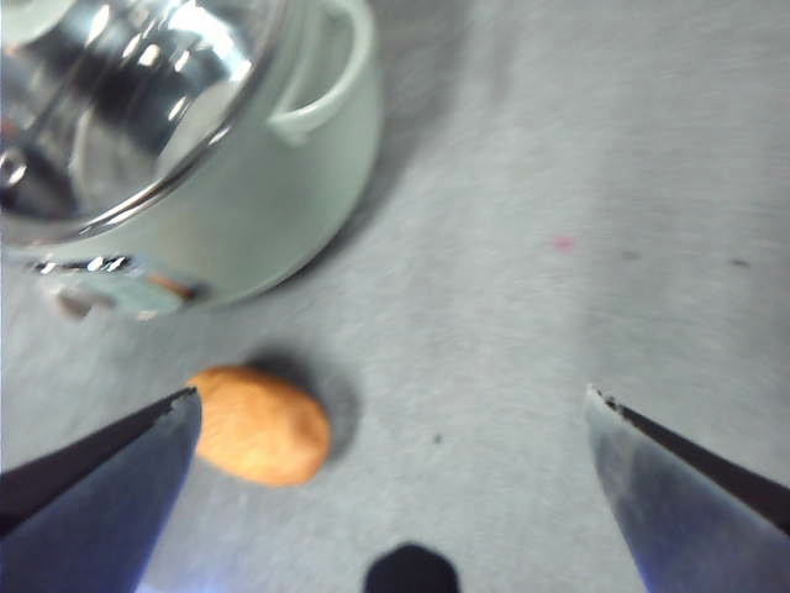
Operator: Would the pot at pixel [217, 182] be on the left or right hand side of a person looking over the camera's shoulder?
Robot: left
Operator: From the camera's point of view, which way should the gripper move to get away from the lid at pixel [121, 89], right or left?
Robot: right
